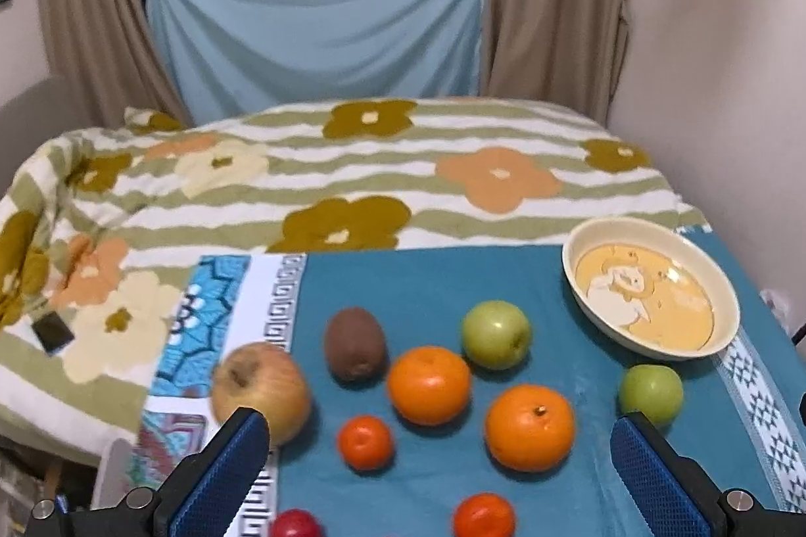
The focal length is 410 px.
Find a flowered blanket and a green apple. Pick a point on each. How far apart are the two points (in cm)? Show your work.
Flowered blanket: pixel (99, 233), depth ≈ 72.0 cm
Green apple: pixel (497, 331), depth ≈ 29.4 cm
Offset across the image ≈ 89.7 cm
Depth offset = 72.0 - 29.4 = 42.6 cm
Straight-line distance = sqrt(offset across the image^2 + depth offset^2) = sqrt(89.7^2 + 42.6^2) = 99.3 cm
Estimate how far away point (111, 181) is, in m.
0.802
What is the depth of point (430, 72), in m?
1.435
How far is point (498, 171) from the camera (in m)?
0.919
